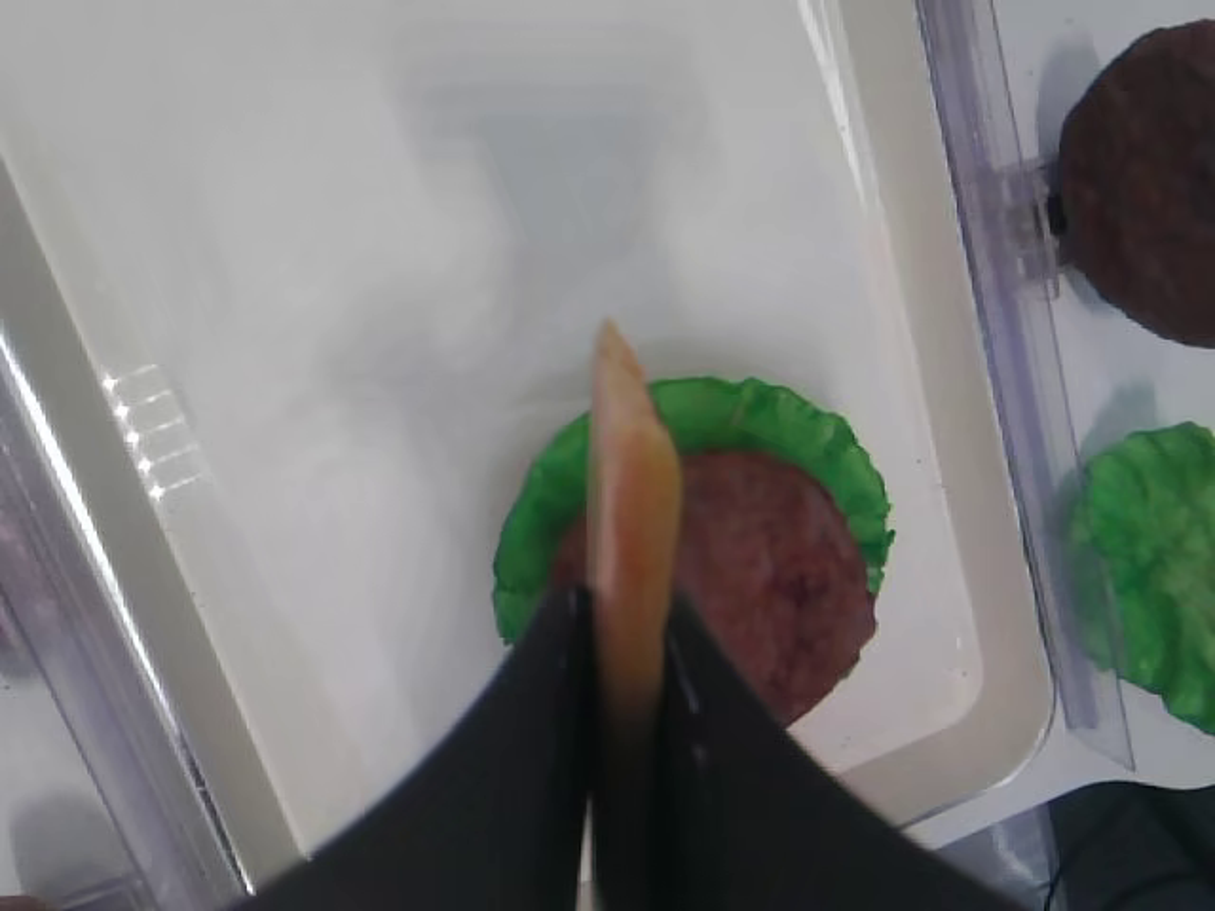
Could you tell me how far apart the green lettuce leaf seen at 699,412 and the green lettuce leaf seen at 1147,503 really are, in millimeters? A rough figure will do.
Somewhere around 159 mm.

